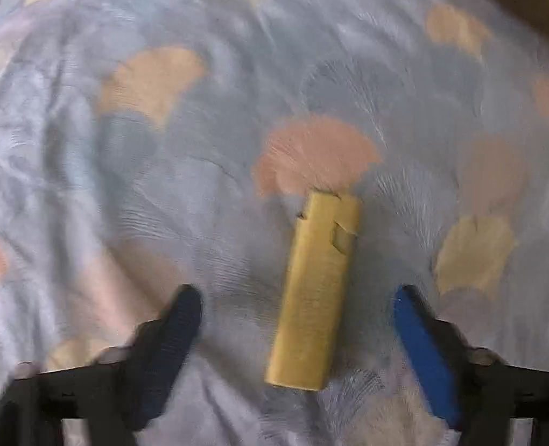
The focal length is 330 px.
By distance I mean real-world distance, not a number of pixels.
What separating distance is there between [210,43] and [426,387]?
0.573 ft

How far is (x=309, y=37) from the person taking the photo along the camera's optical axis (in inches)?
6.07

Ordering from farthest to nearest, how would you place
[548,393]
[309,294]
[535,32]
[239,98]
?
[535,32] > [239,98] > [309,294] > [548,393]

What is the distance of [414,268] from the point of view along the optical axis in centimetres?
13.6

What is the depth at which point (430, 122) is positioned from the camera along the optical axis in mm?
149

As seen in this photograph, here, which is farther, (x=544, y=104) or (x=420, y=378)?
(x=544, y=104)

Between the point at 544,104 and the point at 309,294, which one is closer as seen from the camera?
the point at 309,294

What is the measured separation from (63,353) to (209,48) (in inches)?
6.42

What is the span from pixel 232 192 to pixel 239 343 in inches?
2.44

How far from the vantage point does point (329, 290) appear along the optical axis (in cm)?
11.9

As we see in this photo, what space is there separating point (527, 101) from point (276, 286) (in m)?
0.194

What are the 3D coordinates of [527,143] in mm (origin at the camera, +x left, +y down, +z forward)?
(-151, -46, 152)

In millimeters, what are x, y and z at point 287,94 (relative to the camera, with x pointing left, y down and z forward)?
(-6, -60, 147)

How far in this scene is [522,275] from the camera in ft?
0.450

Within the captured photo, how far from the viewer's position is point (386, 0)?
0.536 ft

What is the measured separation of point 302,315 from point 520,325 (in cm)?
12.0

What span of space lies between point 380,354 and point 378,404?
0.94 inches

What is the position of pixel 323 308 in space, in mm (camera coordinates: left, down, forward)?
(-18, 31, 118)

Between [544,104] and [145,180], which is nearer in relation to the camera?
[145,180]

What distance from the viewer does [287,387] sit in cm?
12.4

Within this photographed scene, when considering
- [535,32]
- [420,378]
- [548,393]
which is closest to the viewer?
[548,393]

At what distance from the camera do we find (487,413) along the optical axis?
2.06 inches

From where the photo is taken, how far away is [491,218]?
142mm
